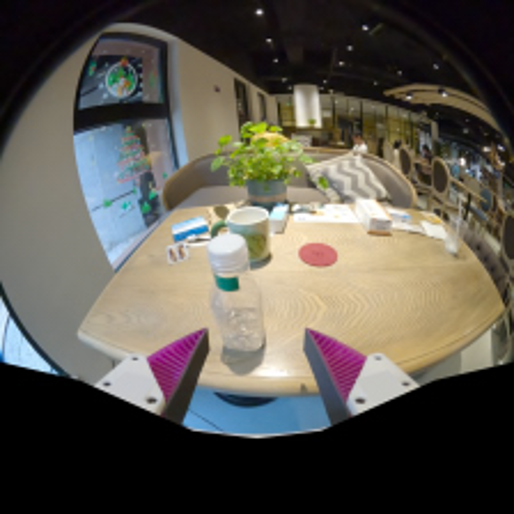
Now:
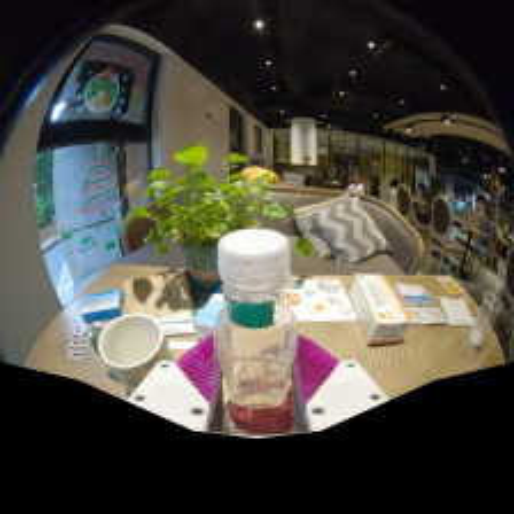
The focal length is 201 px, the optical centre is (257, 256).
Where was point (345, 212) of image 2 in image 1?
[350, 167]
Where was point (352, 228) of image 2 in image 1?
[356, 179]
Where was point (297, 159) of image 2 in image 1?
[302, 122]
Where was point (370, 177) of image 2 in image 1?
[375, 139]
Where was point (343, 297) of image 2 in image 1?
[350, 213]
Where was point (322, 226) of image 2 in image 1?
[332, 178]
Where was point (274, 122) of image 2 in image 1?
[276, 89]
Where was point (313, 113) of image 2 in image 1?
[314, 80]
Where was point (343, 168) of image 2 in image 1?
[347, 129]
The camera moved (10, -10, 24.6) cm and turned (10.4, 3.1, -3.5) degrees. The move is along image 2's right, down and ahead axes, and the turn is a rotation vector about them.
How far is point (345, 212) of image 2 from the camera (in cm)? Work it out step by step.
Match in image 1: (350, 167)
Lens distortion: too large to triangulate
Estimated depth ≈ 111.9 cm
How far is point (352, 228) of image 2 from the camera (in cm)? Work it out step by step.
Match in image 1: (356, 179)
Lens distortion: too large to triangulate
Estimated depth ≈ 105.3 cm
